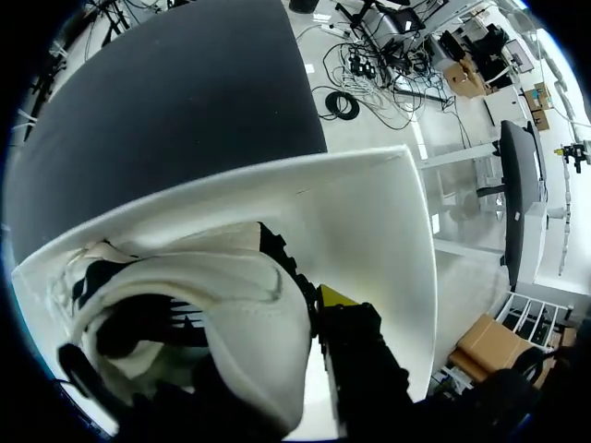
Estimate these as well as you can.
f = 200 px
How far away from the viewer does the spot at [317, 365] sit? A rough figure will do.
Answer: I'd estimate 19 centimeters.
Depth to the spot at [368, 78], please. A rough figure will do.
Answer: About 100 centimeters from the camera.
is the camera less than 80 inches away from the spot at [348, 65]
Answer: Yes
